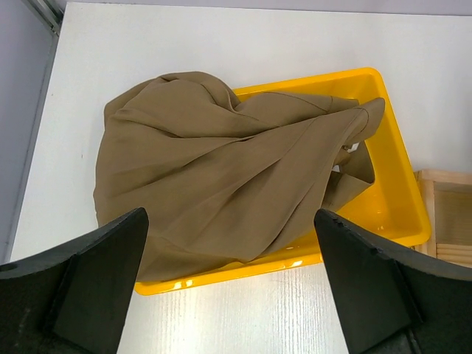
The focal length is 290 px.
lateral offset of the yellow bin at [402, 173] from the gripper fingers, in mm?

218 right

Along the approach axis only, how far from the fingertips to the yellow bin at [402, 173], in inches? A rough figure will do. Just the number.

7

